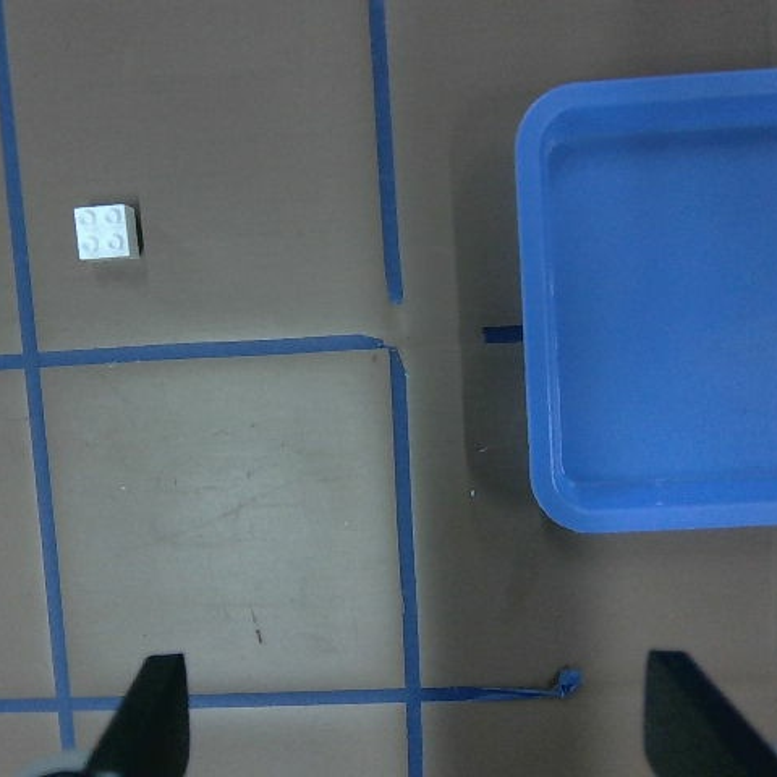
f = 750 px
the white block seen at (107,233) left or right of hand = Left.
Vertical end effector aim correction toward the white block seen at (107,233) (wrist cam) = Up.
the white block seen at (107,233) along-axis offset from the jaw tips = 32 centimeters.
